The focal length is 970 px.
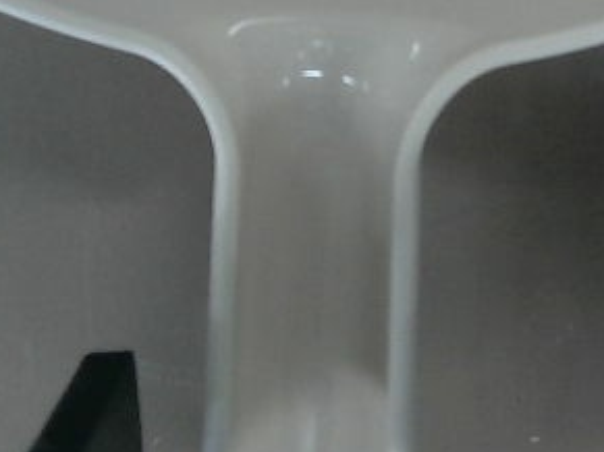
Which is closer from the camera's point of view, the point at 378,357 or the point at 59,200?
the point at 378,357

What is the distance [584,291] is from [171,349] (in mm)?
96

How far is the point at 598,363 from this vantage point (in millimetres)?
226

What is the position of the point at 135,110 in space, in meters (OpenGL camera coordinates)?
(-0.036, 0.025, -0.212)

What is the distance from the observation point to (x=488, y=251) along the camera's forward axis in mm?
218

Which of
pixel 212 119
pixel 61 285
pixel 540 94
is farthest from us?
pixel 61 285

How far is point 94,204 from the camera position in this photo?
0.720ft

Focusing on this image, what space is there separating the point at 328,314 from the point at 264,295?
1.2 centimetres

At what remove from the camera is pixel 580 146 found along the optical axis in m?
0.209

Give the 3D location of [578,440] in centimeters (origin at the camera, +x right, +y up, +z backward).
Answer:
(6.5, -5.1, -23.2)

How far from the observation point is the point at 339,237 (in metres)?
0.174

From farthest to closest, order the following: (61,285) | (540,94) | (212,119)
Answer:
(61,285) → (540,94) → (212,119)

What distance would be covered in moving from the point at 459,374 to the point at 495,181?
4.7 cm

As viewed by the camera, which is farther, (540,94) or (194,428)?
(194,428)

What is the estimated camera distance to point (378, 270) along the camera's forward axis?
0.566ft

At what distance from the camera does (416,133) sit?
0.557 feet

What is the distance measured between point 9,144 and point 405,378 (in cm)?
10.3

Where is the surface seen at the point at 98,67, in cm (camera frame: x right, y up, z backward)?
(-4.4, 3.4, -20.9)

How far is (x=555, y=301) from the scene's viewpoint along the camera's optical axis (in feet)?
0.726

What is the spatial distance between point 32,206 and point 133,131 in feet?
0.096

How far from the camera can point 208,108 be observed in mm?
163

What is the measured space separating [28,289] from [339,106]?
0.311 ft

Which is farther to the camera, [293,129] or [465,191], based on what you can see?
[465,191]
